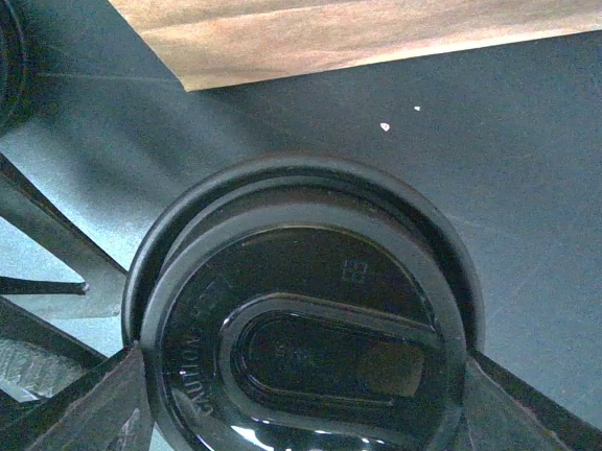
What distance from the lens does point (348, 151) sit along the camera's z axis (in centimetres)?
19.8

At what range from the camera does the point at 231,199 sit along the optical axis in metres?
0.09

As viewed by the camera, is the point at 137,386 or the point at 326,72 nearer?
the point at 137,386

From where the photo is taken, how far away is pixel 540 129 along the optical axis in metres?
0.20

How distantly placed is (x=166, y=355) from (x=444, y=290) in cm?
6.1

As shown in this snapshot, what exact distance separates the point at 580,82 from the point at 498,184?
59 millimetres

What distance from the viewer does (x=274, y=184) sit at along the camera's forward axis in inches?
3.65

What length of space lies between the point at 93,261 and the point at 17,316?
59 mm

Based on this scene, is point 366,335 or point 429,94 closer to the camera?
point 366,335

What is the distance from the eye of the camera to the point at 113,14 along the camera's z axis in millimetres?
184

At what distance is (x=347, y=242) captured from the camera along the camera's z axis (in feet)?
0.28

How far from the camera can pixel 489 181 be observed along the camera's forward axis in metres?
0.20

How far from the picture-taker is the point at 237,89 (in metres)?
0.19

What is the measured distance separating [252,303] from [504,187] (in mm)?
164

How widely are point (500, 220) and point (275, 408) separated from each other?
162mm

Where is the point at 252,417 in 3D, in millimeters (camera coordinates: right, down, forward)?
(-11, 42, 89)

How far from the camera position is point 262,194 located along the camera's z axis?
88mm

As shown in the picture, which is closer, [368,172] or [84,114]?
[368,172]

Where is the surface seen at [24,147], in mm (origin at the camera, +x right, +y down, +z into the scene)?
(-135, -38, 193)

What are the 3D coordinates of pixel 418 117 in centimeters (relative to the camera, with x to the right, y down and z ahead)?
(5.6, -5.1, 19.6)
